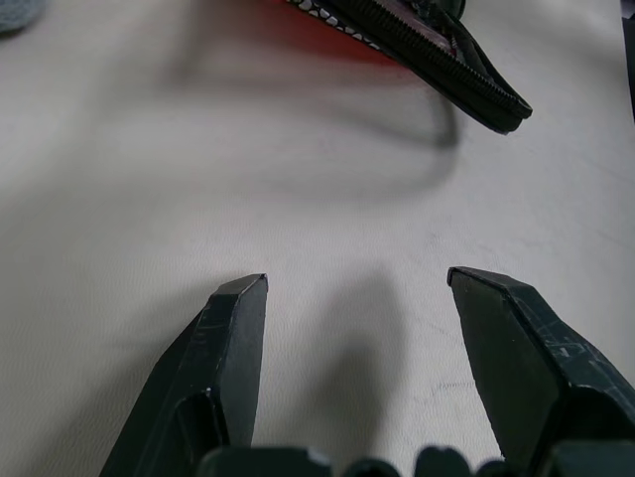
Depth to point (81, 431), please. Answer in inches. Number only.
3.5
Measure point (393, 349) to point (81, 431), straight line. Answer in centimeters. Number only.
8.2
